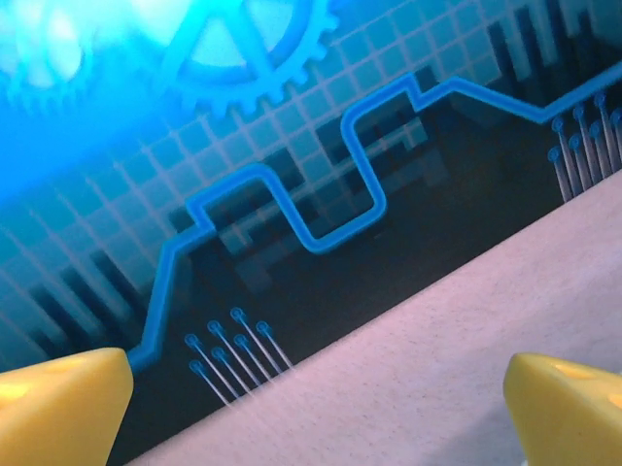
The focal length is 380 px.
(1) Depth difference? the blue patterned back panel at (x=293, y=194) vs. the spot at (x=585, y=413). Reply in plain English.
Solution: by 0.43 meters
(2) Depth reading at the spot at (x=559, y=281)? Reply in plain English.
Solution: Depth: 0.47 meters.
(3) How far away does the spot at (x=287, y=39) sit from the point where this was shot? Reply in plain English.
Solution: Around 0.44 meters.
